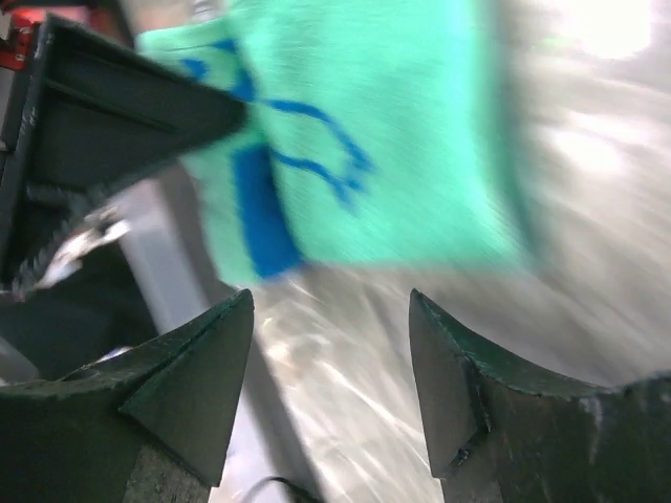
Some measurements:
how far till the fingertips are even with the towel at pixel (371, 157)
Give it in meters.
0.037 meters.
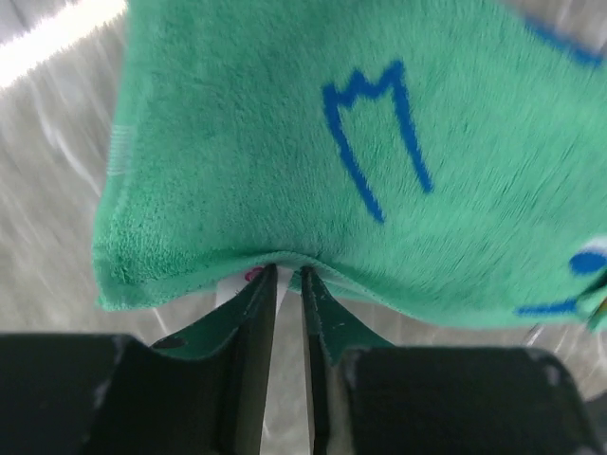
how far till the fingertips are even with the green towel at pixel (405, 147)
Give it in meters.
0.027 meters.
